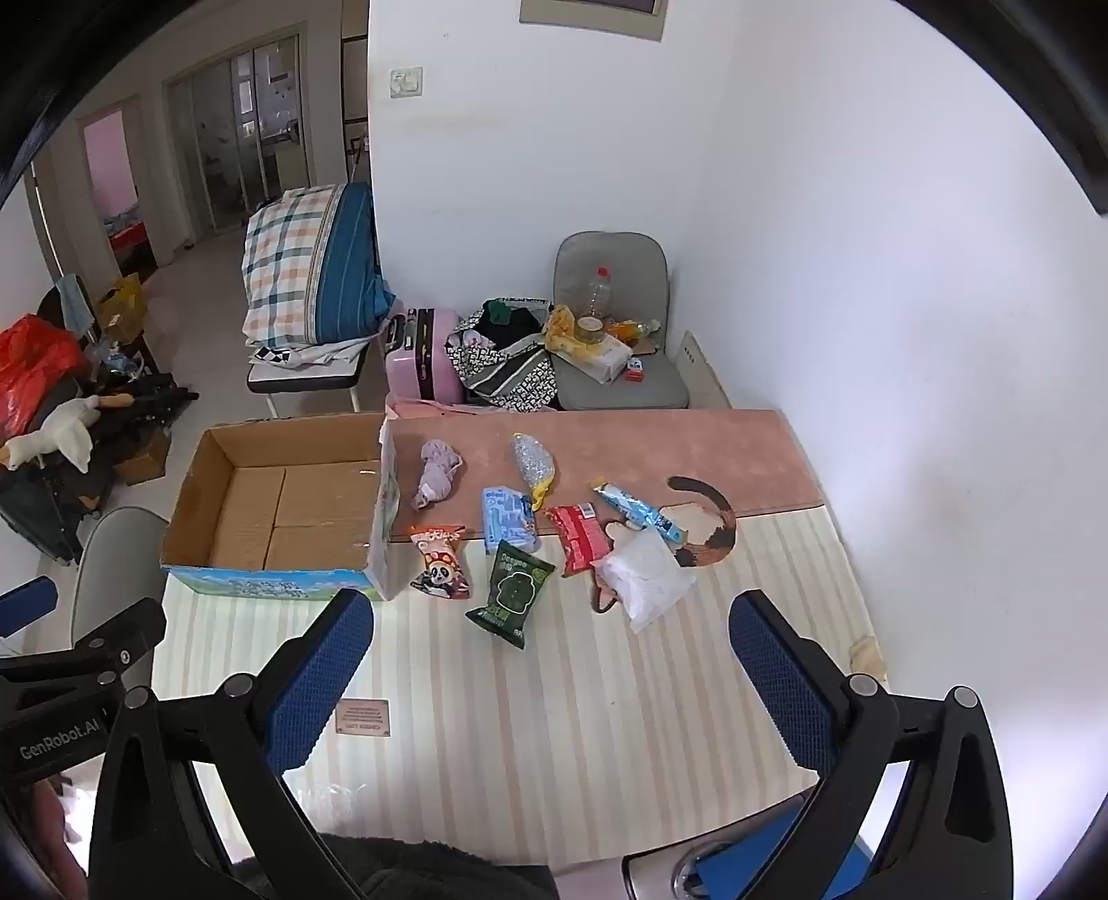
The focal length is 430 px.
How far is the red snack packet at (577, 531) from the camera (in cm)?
62.5
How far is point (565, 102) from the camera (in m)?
0.852
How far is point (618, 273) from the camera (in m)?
1.267
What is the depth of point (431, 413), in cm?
125.0
